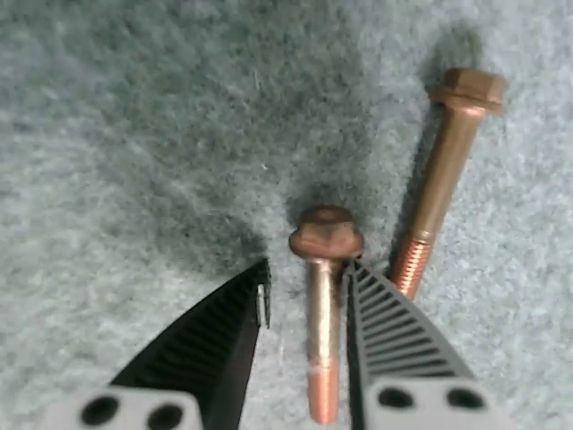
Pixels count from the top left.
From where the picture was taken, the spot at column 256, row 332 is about 11 centimeters away.
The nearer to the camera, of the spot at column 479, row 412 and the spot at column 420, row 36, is the spot at column 479, row 412.
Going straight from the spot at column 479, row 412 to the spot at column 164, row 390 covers 6 centimeters.
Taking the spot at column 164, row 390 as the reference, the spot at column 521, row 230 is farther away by 5 centimeters.
